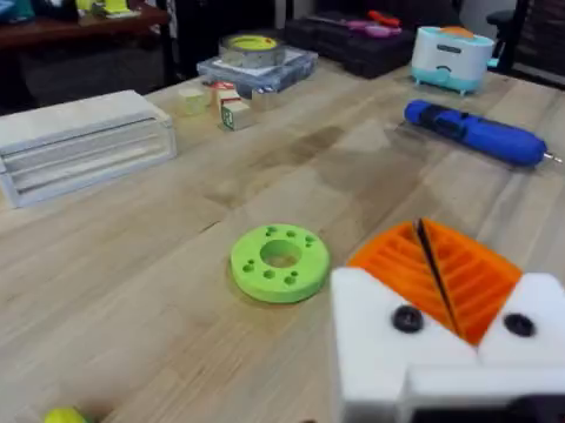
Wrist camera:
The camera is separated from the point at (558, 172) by 55.9cm.
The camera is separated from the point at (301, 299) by 36.7cm.
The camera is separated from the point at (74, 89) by 284.9cm.
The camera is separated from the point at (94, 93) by 283.1cm.
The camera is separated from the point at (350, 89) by 75.7cm.
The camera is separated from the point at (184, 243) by 42.6cm.
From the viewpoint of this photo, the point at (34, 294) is 37.2cm away.
